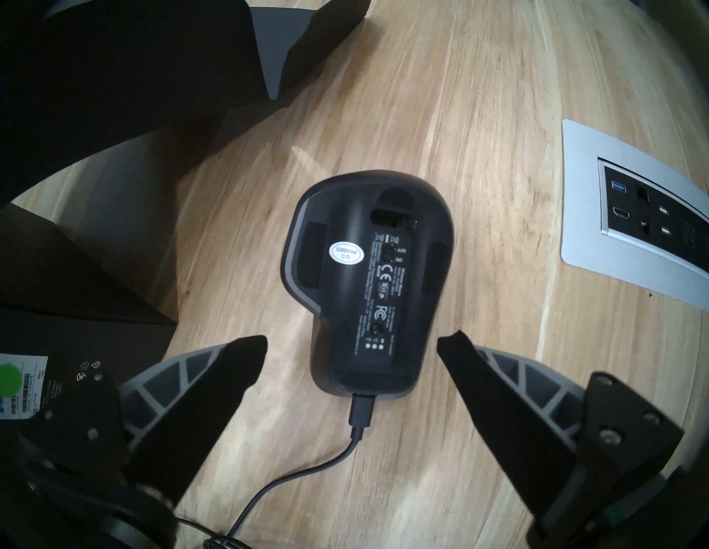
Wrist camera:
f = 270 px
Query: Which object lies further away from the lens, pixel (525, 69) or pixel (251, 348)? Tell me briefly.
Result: I'd go with pixel (525, 69).
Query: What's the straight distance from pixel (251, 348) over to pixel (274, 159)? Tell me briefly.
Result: Roughly 14.9 centimeters in a straight line.
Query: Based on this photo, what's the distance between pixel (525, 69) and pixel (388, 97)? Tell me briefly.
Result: roughly 12.7 centimeters
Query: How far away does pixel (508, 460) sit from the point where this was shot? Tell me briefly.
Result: About 6.4 centimeters.
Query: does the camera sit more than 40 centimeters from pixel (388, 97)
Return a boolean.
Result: False
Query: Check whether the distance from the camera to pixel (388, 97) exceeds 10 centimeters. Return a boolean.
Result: True
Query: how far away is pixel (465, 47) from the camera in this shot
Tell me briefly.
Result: Roughly 20.5 centimeters from the viewpoint.
